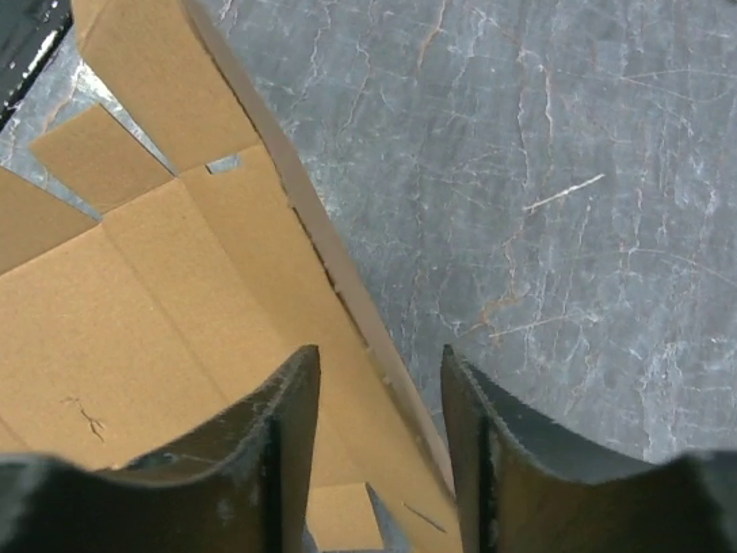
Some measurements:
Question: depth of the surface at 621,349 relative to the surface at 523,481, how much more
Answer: 30.2cm

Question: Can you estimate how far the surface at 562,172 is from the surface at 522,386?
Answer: 15.0cm

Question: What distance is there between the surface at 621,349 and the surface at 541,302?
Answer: 6.9cm

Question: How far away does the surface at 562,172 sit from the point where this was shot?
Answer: 36.4cm

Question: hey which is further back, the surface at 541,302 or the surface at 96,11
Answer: the surface at 541,302

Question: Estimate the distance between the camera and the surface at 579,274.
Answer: 36.0cm

